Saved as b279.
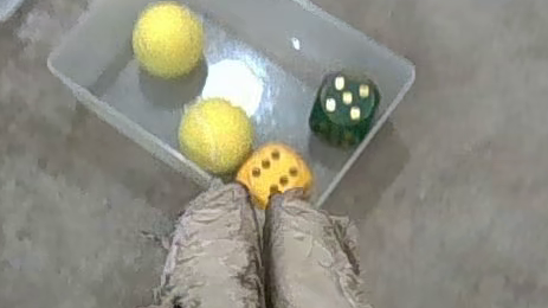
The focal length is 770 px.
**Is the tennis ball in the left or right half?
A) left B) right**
A)

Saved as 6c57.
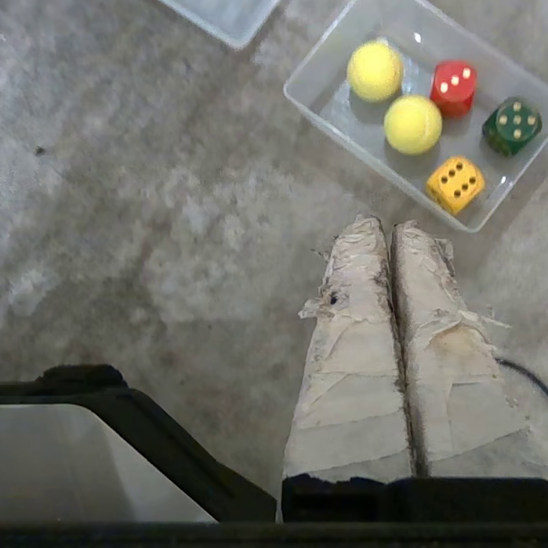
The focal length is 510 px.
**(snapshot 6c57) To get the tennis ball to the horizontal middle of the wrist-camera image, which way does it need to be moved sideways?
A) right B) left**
B)

